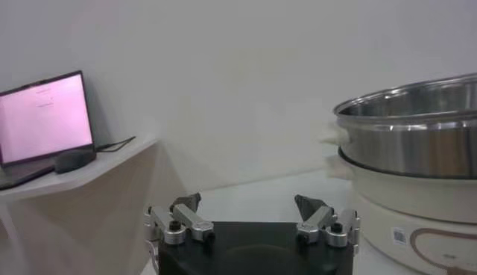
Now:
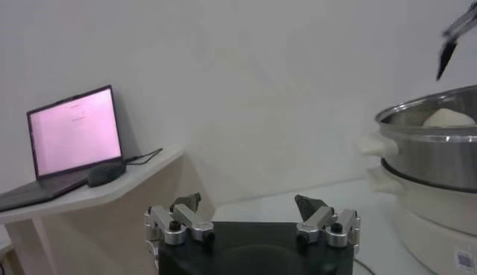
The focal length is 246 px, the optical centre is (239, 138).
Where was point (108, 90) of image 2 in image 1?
[78, 76]
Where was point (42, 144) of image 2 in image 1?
[6, 130]
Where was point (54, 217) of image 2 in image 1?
[20, 206]
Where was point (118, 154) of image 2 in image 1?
[89, 141]
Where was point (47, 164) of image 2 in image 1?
[12, 152]
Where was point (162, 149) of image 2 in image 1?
[135, 137]
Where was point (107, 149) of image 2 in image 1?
[77, 136]
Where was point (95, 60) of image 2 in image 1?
[64, 44]
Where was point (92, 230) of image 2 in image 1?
[63, 219]
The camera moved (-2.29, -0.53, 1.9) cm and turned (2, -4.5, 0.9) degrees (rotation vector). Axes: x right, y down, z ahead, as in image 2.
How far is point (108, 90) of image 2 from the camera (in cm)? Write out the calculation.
Match in image 1: (78, 76)
Lens distortion: small
Without the rotation = (78, 76) rotated by (-2, 4.5, -0.9) degrees = (105, 90)
Shift in x = 105 - 108 = -3 px, too small to triangulate
Depth by eye ≈ 76.5 cm
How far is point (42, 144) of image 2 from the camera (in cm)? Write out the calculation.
Match in image 1: (6, 130)
Lens distortion: small
Without the rotation = (6, 130) rotated by (-2, 4.5, -0.9) degrees = (40, 142)
Shift in x = 40 - 42 = -2 px, too small to triangulate
Depth by eye ≈ 82.0 cm
